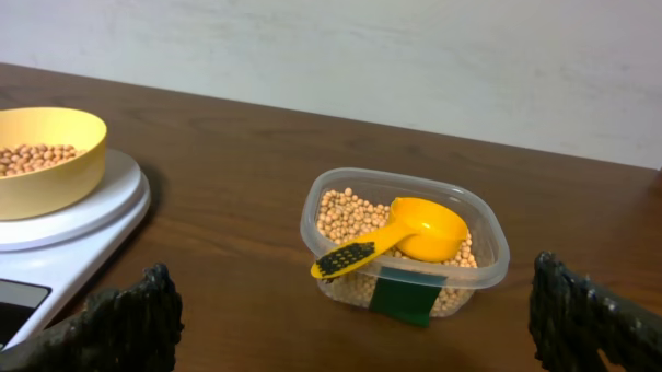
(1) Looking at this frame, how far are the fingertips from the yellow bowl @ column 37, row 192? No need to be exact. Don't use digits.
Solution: twenty-seven centimetres
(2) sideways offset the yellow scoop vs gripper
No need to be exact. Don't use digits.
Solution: six centimetres to the right
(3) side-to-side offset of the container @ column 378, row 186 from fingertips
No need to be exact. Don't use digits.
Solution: three centimetres to the right
